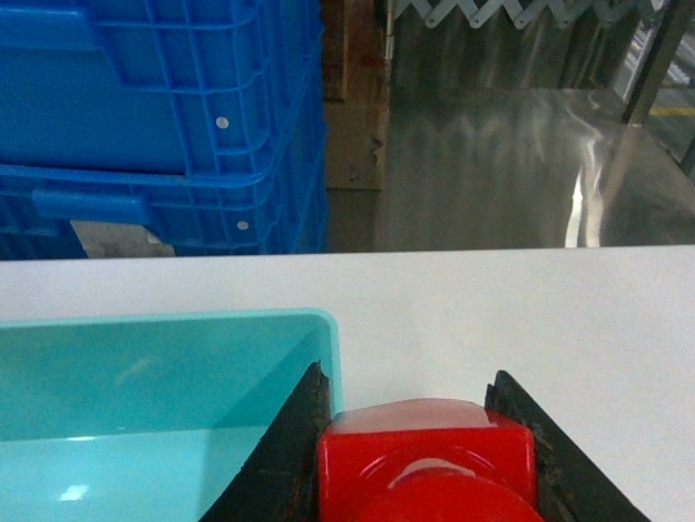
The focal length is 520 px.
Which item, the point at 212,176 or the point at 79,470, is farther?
the point at 212,176

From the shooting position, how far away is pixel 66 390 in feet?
0.959

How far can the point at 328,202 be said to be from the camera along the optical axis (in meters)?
0.964

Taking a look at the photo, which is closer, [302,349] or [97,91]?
[302,349]

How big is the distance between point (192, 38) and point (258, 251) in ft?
0.692

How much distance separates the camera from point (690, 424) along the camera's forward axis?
341 millimetres

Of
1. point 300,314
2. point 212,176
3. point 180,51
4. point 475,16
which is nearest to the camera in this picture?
point 300,314

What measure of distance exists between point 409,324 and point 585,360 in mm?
133

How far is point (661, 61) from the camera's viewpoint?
1.074 m

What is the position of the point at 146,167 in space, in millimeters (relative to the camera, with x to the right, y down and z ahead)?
(-177, -82, 462)

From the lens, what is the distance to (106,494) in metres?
0.299

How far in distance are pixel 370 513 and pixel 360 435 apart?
1.3cm

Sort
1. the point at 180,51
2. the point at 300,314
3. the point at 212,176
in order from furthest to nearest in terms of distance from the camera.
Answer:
the point at 212,176
the point at 180,51
the point at 300,314

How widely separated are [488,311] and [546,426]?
34.1cm

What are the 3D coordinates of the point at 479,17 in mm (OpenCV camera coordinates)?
(315, -582, 1231)

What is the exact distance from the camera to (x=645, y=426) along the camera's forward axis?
339mm

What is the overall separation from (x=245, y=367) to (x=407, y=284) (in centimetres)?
18.4

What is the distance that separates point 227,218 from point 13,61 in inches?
7.86

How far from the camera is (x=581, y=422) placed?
13.44 inches

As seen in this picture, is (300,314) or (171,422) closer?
(300,314)

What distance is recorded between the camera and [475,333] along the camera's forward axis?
39.6 cm

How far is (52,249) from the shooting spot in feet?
1.766

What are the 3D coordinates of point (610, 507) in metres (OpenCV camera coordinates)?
(0.035, 0.033, 0.067)
